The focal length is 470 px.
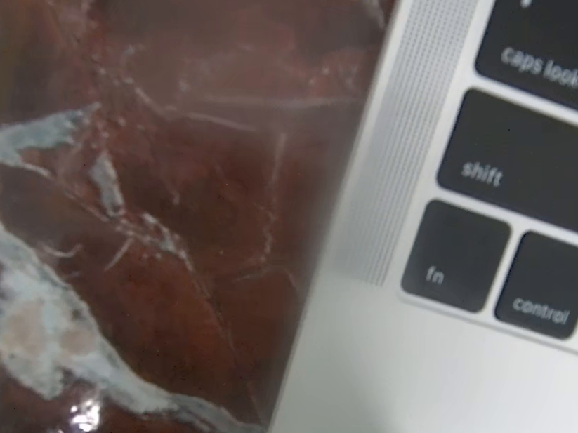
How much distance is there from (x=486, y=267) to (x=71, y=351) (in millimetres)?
81

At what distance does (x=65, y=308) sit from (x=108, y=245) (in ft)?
0.048

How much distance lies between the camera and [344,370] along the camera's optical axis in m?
0.087

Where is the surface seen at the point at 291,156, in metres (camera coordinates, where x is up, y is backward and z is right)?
(0.010, -0.092, 0.000)

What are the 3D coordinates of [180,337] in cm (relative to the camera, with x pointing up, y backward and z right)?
(-2.3, -9.2, -2.2)

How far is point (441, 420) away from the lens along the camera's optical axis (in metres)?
0.090

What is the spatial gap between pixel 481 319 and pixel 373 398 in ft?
0.081

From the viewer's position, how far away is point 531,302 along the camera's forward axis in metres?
0.091

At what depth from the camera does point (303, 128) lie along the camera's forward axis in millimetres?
92

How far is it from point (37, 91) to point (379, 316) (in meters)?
0.074

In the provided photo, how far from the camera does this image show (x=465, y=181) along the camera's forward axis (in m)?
0.088

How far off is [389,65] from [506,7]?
21 mm

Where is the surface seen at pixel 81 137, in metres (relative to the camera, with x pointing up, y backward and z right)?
(0.013, -0.088, -0.039)

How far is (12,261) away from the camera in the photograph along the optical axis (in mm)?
87

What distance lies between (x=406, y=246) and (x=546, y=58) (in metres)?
0.038

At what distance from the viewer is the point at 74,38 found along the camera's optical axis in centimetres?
8.7

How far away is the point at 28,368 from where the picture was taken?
0.089 m

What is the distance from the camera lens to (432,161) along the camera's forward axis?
8.7 cm
